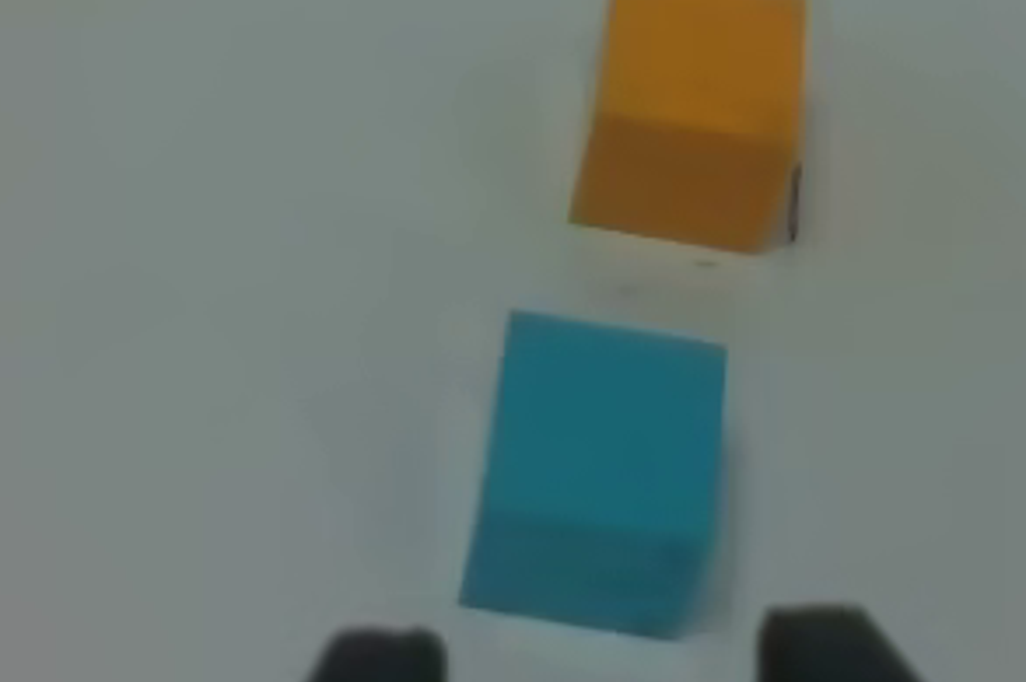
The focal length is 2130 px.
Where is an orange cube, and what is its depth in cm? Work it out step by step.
Pixel: (695, 103)
Endpoints: (595, 91), (802, 126)
Apparent size = √((802 − 595)² + (126 − 91)²) = 210 px
Actual size ≈ 4.1 cm
Depth = focal length × actual size / apparent size = 2130 × 4.1 / 210 = 41.6 cm
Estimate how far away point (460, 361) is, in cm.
41.2
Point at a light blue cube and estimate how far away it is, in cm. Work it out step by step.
Pixel: (593, 470)
Endpoints: (580, 627), (631, 331)
Apparent size = √((631 − 580)² + (627 − 331)²) = 300 px
Actual size ≈ 5.4 cm
Depth = focal length × actual size / apparent size = 2130 × 5.4 / 300 = 38.3 cm
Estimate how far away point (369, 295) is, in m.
0.418
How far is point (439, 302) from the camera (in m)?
0.420
